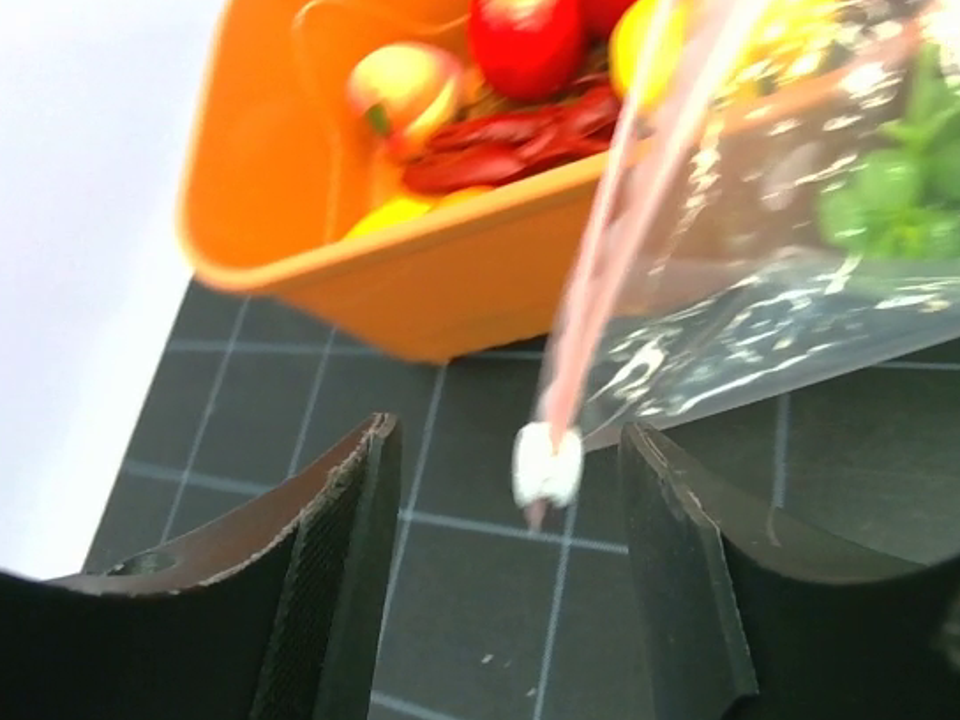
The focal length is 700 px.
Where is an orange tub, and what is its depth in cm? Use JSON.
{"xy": [463, 279], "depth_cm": 33.4}
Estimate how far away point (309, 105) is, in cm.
47.8
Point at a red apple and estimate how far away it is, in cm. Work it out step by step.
Position in the image: (526, 20)
Opposite edges: (470, 42), (581, 20)
Size in pixels = √((581 - 470)² + (42 - 20)²) = 113 px
Actual size ≈ 7.1 cm
Distance from the camera = focal length × actual size / size in pixels = 700 × 7.1 / 113 = 44.0 cm
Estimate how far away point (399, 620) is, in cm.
40.5
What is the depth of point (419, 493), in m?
0.43
